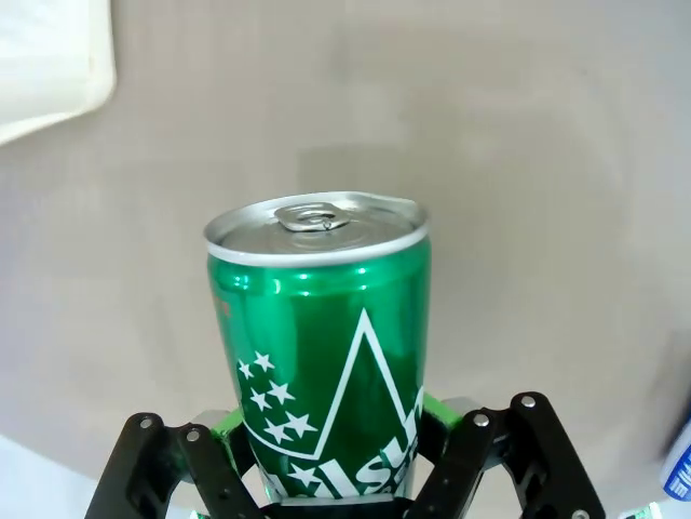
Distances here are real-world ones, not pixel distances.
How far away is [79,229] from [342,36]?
171mm

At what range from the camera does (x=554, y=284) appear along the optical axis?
0.163 metres

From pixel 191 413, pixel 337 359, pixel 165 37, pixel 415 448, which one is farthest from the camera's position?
pixel 191 413

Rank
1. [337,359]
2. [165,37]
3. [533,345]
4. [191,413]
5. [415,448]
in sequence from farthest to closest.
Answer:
[191,413] → [533,345] → [165,37] → [415,448] → [337,359]

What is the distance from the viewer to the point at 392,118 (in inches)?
5.65

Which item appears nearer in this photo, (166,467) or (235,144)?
(166,467)

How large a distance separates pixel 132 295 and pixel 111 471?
0.450ft

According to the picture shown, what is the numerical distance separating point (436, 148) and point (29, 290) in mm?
273

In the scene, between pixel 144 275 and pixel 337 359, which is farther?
pixel 144 275

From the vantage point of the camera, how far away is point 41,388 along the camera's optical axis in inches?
10.16

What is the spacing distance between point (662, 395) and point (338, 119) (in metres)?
0.255

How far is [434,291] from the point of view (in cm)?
17.2

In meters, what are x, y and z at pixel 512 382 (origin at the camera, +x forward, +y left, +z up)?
(0.188, -0.088, -0.061)

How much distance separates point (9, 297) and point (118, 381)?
0.378 ft

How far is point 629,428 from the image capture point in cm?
19.6

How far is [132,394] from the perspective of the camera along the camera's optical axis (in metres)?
0.232

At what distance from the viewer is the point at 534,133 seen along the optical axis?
138 mm

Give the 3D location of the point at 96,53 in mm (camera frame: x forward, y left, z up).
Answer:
(136, 117, 100)

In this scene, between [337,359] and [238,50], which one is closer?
[337,359]

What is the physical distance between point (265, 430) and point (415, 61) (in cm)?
13.6

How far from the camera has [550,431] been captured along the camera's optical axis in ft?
0.286

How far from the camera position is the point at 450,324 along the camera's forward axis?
0.177 metres

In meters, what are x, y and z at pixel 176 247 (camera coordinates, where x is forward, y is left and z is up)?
(0.179, 0.083, 0.010)
